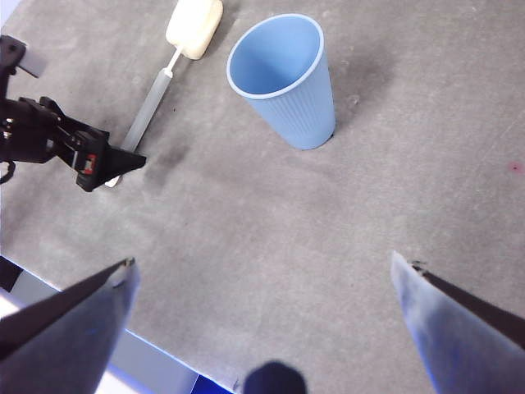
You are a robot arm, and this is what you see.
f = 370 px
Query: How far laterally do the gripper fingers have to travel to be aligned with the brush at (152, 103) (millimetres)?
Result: left: 150
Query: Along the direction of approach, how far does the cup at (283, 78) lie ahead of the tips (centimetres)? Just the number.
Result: 26.7
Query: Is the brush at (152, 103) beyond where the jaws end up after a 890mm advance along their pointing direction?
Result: No
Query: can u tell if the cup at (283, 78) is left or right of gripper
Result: right
